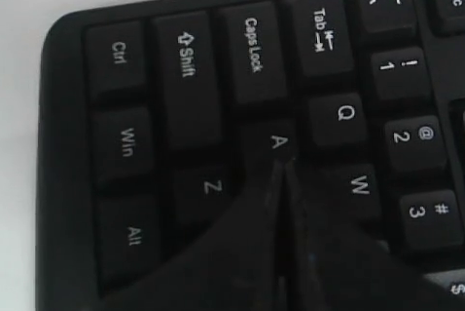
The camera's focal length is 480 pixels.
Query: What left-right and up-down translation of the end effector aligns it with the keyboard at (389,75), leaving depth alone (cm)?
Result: right: 2.9cm; up: 3.1cm
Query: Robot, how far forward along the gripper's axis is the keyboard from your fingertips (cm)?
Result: 2.1cm
